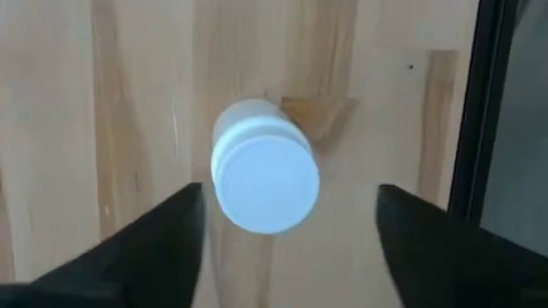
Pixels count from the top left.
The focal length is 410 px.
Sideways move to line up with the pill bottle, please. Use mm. left 7
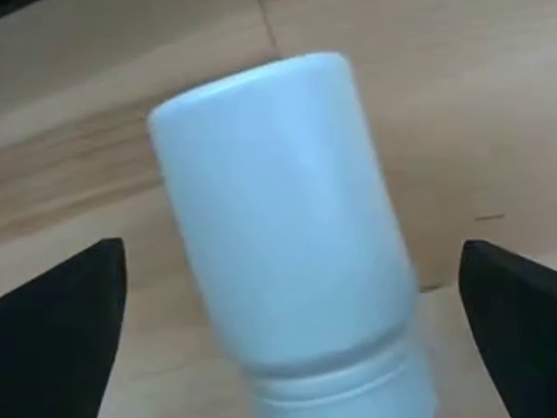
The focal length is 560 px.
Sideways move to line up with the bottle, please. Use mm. left 2
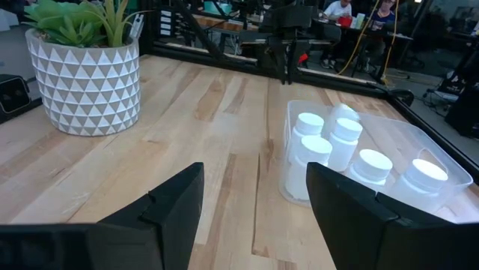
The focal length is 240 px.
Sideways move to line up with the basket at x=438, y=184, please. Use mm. right 201
